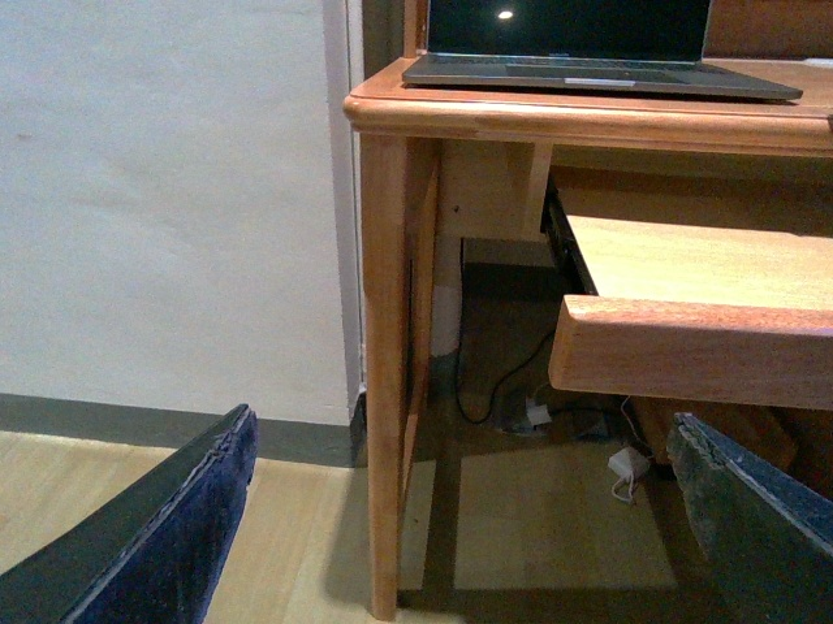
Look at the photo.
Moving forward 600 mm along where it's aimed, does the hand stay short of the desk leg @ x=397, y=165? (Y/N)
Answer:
N
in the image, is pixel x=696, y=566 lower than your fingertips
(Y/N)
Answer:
Y
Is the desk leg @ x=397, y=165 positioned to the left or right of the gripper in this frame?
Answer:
left
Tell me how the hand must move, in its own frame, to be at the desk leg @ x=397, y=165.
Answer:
left by 23 mm, down by 30 mm, forward by 335 mm
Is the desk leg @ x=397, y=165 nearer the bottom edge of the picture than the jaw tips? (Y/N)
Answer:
N
